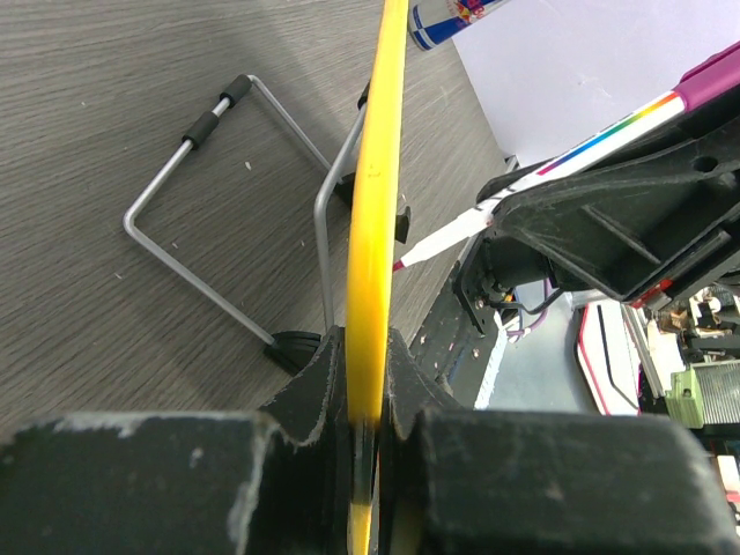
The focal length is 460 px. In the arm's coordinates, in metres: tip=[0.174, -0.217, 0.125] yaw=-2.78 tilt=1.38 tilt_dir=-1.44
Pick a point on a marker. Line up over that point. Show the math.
Marker: at (710, 80)
Where the gripper would land: (178, 377)
Gap right in the image ≈ 0.070 m
Gap up in the image ≈ 0.092 m
Image right, in the arm's axes = (cos(yaw), sin(yaw)) = (cos(-2.78), sin(-2.78)) = (-0.935, -0.354)
Image up, in the arm's axes = (-sin(yaw), cos(yaw)) = (0.354, -0.935)
Move = gap right × image right + gap up × image up = 0.070 × (-0.935, -0.354) + 0.092 × (0.354, -0.935) = (-0.033, -0.111) m
Goal = tip + move = (0.174, -0.217) + (-0.033, -0.111) = (0.141, -0.328) m
Length of the move = √((-0.033)² + (-0.111)²) = 0.116 m
Already lined up (within 0.02 m)? 0.116 ≥ 0.02, so no
